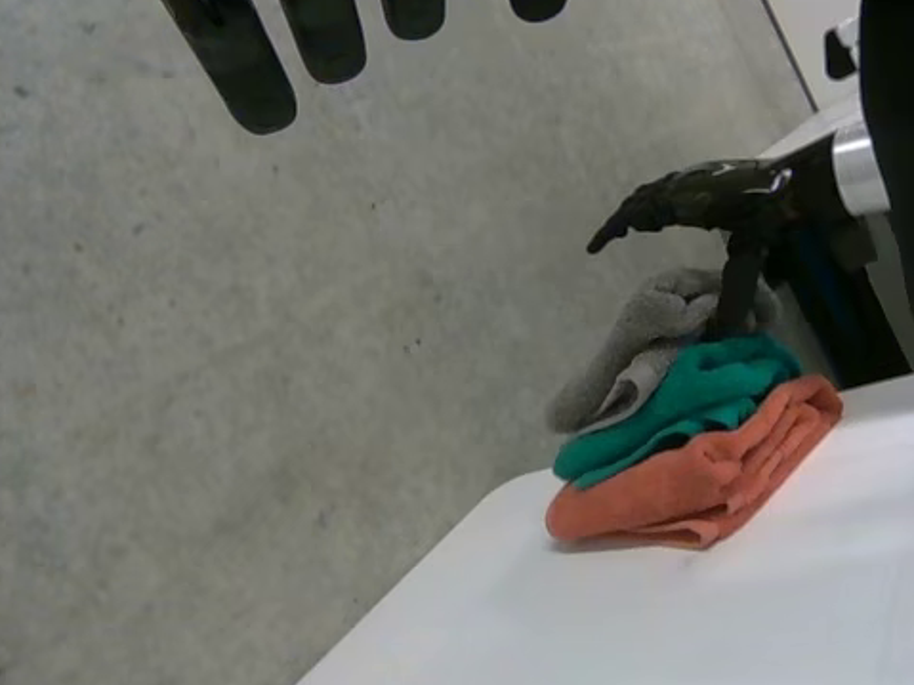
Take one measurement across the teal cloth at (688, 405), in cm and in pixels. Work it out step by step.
Physical size ≈ 19.5 cm
Endpoints: (584, 488), (771, 340)
Apparent size = √((771 − 584)² + (488 − 340)²) = 238 px
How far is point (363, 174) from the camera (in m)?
0.953
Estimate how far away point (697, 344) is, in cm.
57.0
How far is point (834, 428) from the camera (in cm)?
62.1
